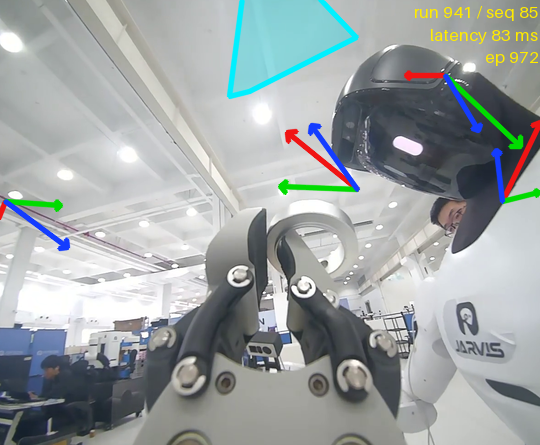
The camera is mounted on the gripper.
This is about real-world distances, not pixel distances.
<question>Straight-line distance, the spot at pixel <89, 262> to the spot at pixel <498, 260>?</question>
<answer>approximately 9.26 metres</answer>
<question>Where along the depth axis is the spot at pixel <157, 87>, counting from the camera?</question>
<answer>approximately 3.83 metres</answer>
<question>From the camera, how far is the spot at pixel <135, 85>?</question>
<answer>approximately 3.45 metres</answer>
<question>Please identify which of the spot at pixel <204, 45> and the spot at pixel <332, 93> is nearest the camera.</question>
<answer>the spot at pixel <204, 45></answer>
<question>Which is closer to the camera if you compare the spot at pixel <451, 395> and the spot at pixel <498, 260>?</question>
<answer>the spot at pixel <498, 260></answer>
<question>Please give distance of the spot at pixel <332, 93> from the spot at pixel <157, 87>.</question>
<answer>approximately 3.34 metres</answer>
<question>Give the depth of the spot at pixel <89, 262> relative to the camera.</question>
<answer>approximately 6.97 metres</answer>
